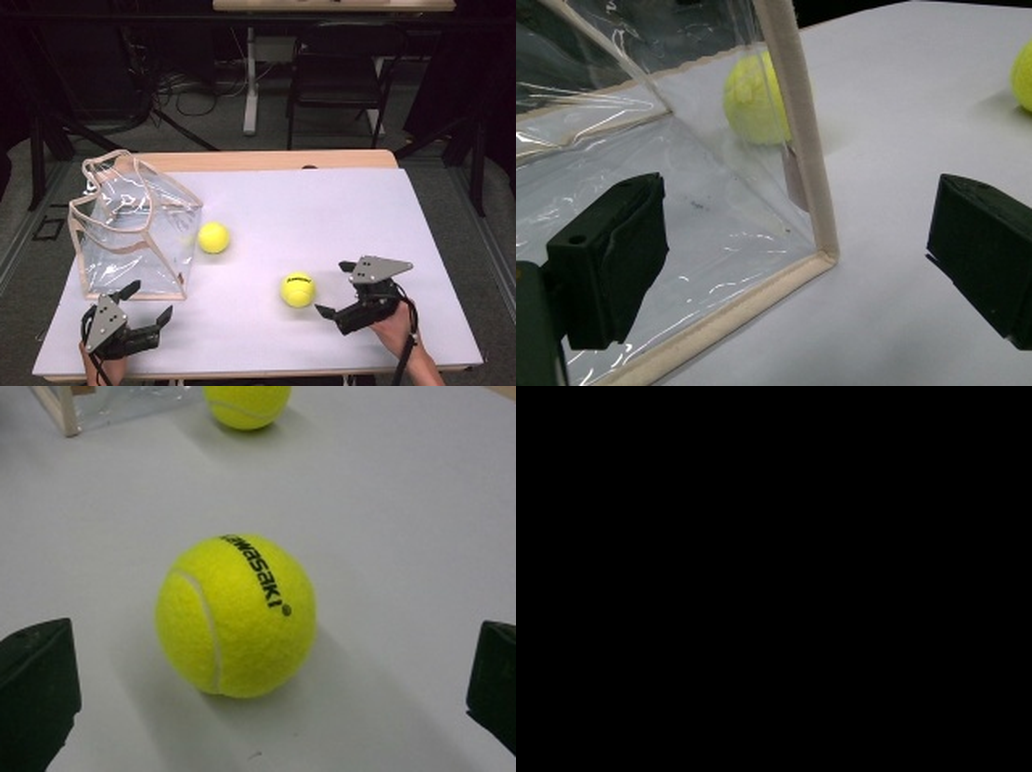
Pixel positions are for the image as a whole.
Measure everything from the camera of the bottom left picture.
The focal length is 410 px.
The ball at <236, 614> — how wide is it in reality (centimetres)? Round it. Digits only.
6
